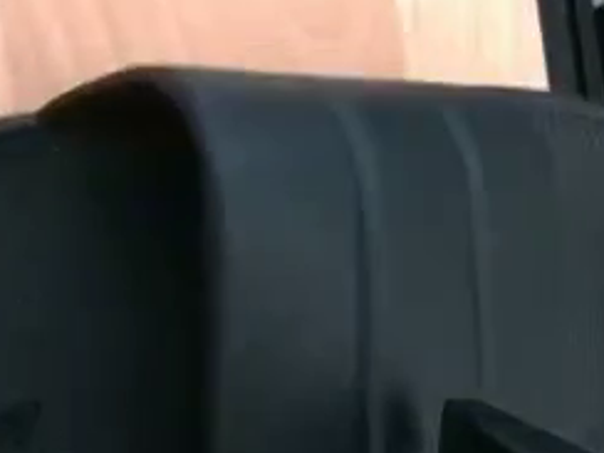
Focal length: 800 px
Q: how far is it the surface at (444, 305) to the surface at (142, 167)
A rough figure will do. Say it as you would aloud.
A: Five centimetres.
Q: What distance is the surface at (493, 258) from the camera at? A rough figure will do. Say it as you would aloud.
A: Fourteen centimetres.
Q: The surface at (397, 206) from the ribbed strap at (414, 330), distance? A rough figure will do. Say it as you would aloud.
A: Two centimetres.
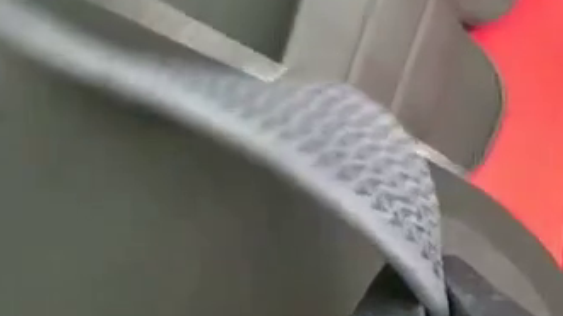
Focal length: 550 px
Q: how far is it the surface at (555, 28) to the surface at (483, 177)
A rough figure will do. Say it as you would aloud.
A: Twelve centimetres.
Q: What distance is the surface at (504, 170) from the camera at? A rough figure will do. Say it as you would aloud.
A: Thirty-one centimetres.
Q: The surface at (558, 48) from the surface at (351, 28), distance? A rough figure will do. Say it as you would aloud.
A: Twenty-three centimetres.
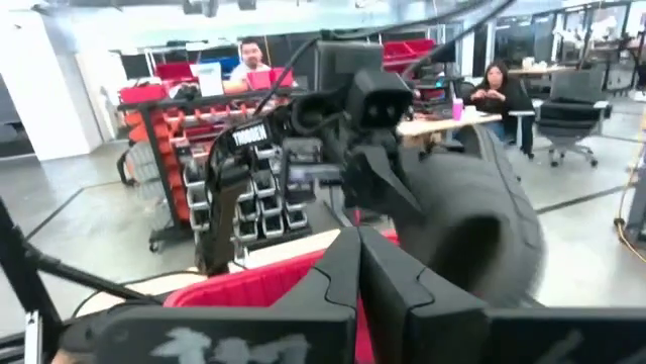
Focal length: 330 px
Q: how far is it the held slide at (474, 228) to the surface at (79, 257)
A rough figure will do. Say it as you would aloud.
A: Three hundred thirty-eight centimetres.
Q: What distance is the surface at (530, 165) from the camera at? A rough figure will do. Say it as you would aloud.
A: Three hundred sixty-seven centimetres.
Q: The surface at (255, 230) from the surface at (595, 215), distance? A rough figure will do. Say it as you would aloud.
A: Two hundred sixty-six centimetres.
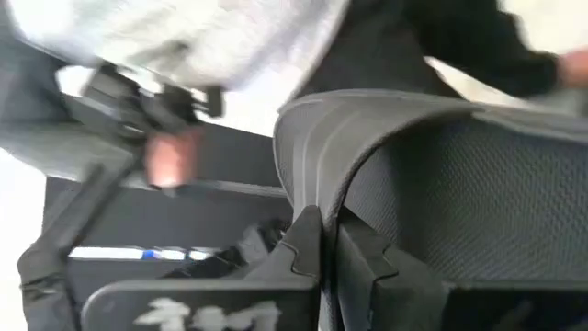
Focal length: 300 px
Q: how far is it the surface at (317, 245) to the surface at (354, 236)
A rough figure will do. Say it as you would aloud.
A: One centimetre.
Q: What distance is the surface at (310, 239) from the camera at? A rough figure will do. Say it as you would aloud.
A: Eight centimetres.
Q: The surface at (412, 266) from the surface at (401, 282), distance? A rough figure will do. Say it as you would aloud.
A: One centimetre.
